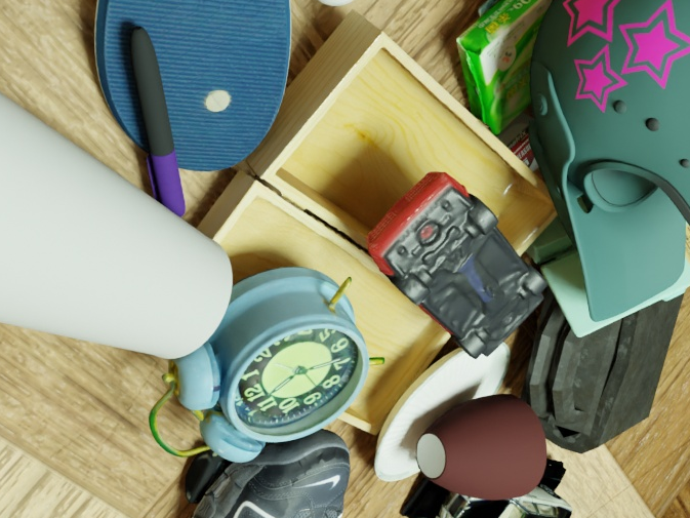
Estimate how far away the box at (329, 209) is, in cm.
68.9
